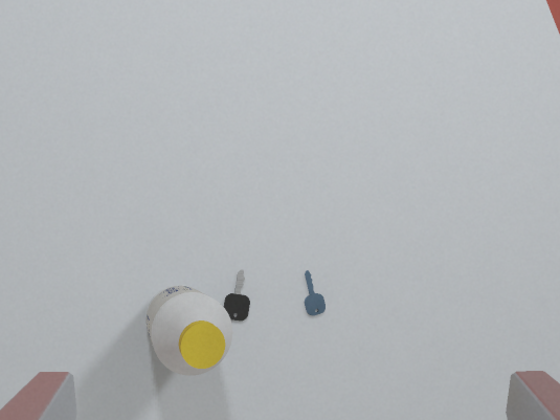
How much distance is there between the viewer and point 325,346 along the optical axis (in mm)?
546

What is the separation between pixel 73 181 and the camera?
48.5 cm

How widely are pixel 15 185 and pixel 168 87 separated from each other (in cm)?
17.0

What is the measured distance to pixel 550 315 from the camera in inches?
24.86

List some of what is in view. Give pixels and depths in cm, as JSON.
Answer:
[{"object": "key", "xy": [238, 301], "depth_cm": 51.9}, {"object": "bottle", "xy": [187, 330], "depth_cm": 34.7}]

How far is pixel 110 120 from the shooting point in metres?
0.499

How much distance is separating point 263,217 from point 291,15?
0.222m

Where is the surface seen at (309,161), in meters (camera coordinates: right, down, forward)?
(0.031, -0.051, 0.556)

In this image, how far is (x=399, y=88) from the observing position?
595 millimetres

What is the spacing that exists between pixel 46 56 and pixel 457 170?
1.491ft

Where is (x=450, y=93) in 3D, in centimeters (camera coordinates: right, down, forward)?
(20.0, -13.7, 61.4)

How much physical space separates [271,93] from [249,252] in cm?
16.9

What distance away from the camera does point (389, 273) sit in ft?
1.882

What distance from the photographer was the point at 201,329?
1.147 feet

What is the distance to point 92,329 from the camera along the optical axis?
481 millimetres
